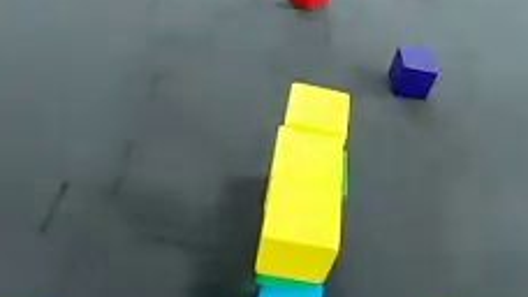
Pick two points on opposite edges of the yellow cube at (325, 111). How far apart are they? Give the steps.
Actual span ≈ 3.1 cm
Edges: (287, 103), (348, 116)
Span in pixels = sqrt((348 - 287)^2 + (116 - 103)^2) = 62 px
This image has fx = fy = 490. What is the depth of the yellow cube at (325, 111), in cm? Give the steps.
Distance from the camera = focal length * actual span / span in pixels = 490 * 3.1 / 62 = 24.5 cm
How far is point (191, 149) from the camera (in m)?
0.329
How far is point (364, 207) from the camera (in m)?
0.310
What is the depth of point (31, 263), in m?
0.260
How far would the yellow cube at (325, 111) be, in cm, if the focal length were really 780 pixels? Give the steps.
Distance from the camera = focal length * actual span / span in pixels = 780 * 3.1 / 62 = 39.0 cm
